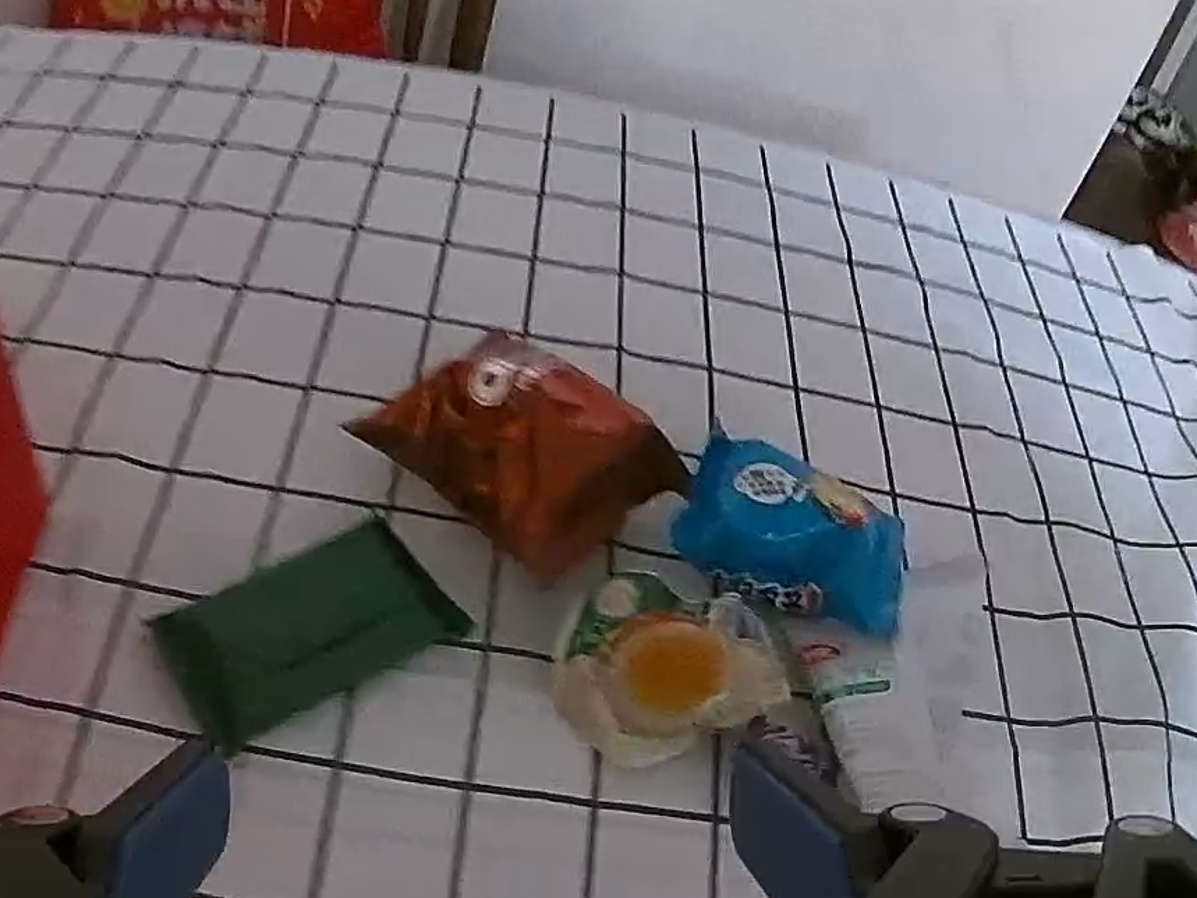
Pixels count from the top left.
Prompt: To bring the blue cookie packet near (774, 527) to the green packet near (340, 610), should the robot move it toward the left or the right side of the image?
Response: Left.

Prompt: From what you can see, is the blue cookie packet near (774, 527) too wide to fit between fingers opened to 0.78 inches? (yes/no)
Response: Yes.

